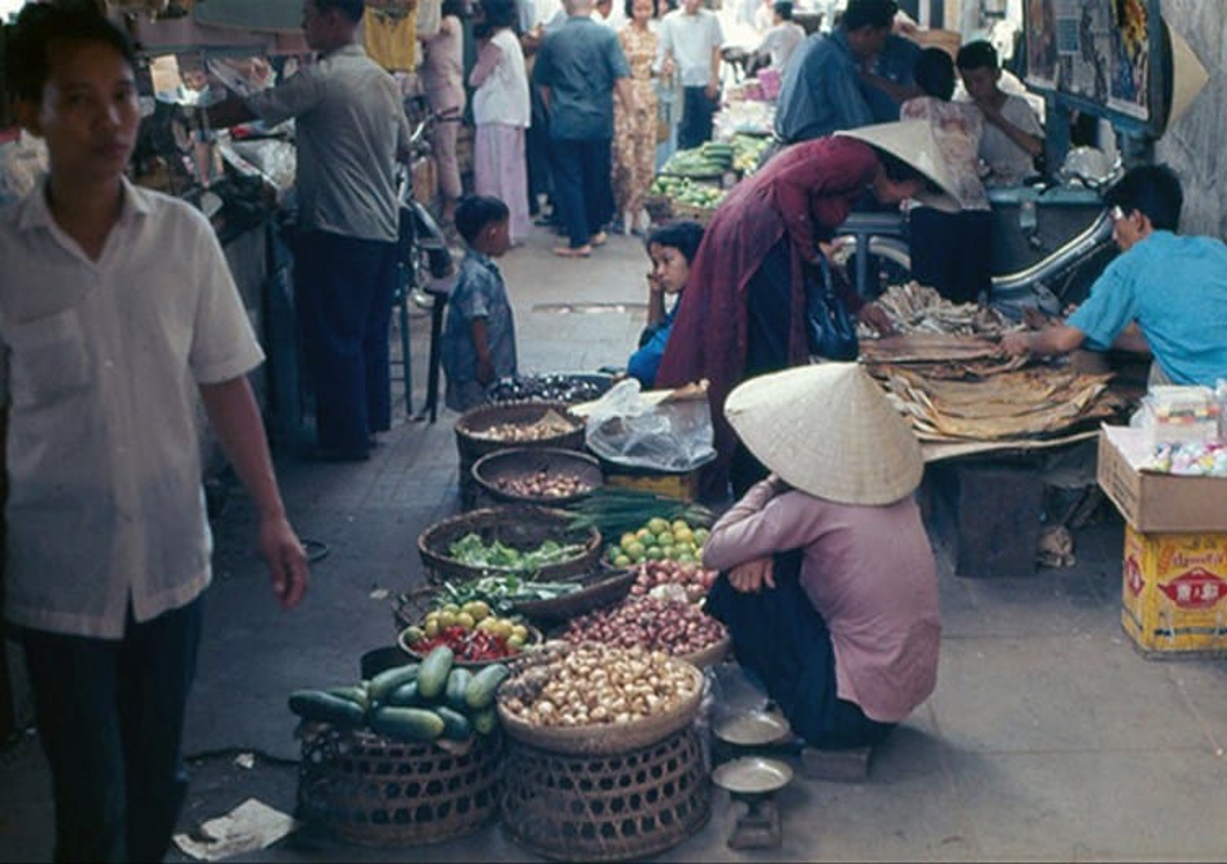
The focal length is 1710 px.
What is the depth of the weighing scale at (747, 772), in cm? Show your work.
Opposite edges: (749, 710), (757, 850)
Physical span ≈ 38.8 cm
Apparent span = sqrt((757 - 749)^2 + (850 - 710)^2) = 140 px
Depth = focal length * physical span / apparent span = 1710 * 38.8 / 140 = 473.9 cm
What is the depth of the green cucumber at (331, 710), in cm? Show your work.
Opposite edges: (288, 701), (365, 713)
Physical span ≈ 21.1 cm
Apparent span = sqrt((365 - 288)^2 + (713 - 701)^2) = 78 px
Depth = focal length * physical span / apparent span = 1710 * 21.1 / 78 = 462.6 cm
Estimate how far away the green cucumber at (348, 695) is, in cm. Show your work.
Opposite edges: (328, 688), (370, 706)
Physical span ≈ 12.4 cm
Apparent span = sqrt((370 - 328)^2 + (706 - 688)^2) = 46 px
Depth = focal length * physical span / apparent span = 1710 * 12.4 / 46 = 461.0 cm
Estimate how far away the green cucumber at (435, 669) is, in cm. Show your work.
Opposite edges: (443, 645), (423, 698)
Physical span ≈ 15.8 cm
Apparent span = sqrt((443 - 423)^2 + (698 - 645)^2) = 57 px
Depth = focal length * physical span / apparent span = 1710 * 15.8 / 57 = 474.0 cm
